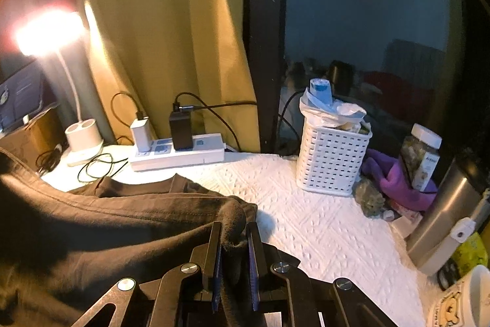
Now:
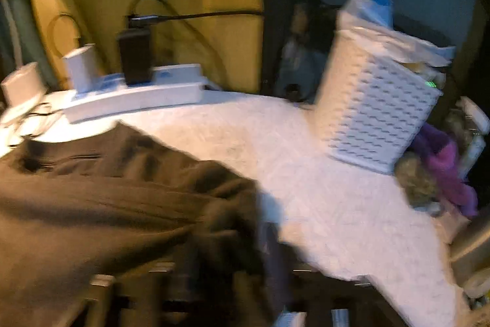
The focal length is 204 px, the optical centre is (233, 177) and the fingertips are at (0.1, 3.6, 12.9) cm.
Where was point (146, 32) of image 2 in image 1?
[188, 116]
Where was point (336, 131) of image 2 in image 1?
[303, 174]
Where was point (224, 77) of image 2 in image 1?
[237, 142]
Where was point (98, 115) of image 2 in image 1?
[156, 168]
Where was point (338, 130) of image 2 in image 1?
[304, 173]
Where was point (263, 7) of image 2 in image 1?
[256, 100]
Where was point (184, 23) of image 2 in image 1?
[210, 109]
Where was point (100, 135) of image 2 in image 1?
[163, 181]
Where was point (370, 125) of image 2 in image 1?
[324, 167]
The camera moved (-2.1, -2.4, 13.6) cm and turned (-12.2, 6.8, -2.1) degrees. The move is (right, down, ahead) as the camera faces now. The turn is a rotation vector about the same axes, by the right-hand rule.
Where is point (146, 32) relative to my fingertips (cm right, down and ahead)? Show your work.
Same point in image 1: (188, 116)
Lens distortion: too large to triangulate
Depth by eye ≈ 15.5 cm
Right of the camera ≈ -8.8 cm
Down from the camera ≈ -14.9 cm
From the fingertips = (right, down, depth) - fingertips = (-8.8, -14.9, 15.5) - (0.1, 3.6, 12.9) = (-8.9, -18.5, 2.6) cm
Would closing now pinch that exact spot? no
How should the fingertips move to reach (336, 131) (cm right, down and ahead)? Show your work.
Same point in image 1: (303, 174)
Lens distortion: too large to triangulate
Depth by eye ≈ 16.8 cm
Right of the camera ≈ 9.5 cm
Down from the camera ≈ -4.3 cm
From the fingertips = (right, down, depth) - fingertips = (9.5, -4.3, 16.8) - (0.1, 3.6, 12.9) = (9.4, -7.9, 3.9) cm
Would closing now pinch that exact spot? no
